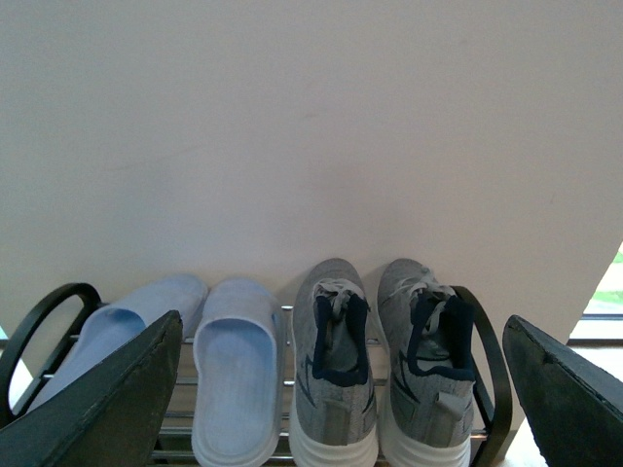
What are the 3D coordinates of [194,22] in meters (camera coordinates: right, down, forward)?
(-0.115, -0.210, 0.374)

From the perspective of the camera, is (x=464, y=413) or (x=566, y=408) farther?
(x=464, y=413)

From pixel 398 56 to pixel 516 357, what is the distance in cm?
37.1

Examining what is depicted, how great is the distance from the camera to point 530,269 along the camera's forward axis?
0.55 m

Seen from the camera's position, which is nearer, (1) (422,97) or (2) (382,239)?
(1) (422,97)

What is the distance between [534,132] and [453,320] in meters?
0.24

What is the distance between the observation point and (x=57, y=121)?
0.42m

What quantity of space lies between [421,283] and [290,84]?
25.1 cm

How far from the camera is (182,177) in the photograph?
0.46 meters

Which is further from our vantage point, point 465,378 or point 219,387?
point 219,387

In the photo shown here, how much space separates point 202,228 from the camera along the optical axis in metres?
0.50

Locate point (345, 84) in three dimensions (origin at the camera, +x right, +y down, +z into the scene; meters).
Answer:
(0.035, -0.162, 0.407)

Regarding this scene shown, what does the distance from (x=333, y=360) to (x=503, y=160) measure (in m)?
0.31

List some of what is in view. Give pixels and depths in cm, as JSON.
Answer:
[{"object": "grey sneakers", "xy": [337, 371], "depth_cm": 32.4}]

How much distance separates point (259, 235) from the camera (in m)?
0.51

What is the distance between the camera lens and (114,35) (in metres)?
0.38

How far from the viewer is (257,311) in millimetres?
439

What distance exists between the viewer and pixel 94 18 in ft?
1.22
